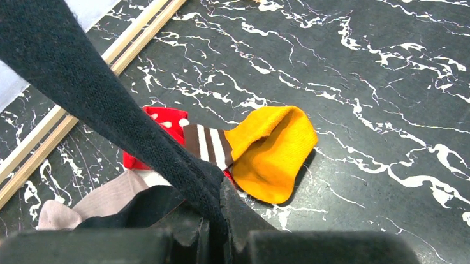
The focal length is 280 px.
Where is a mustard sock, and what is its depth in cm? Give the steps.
Position in the image: (274, 139)
Edge pixels: (244, 190), (285, 106)
Size in the image = √((285 − 244)² + (190 − 106)²) = 93 px
Actual size ≈ 10.9 cm
Depth = focal length × actual size / size in the image = 280 × 10.9 / 93 = 32.8 cm
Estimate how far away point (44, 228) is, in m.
0.347
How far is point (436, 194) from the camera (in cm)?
28.4
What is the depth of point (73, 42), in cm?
6.6
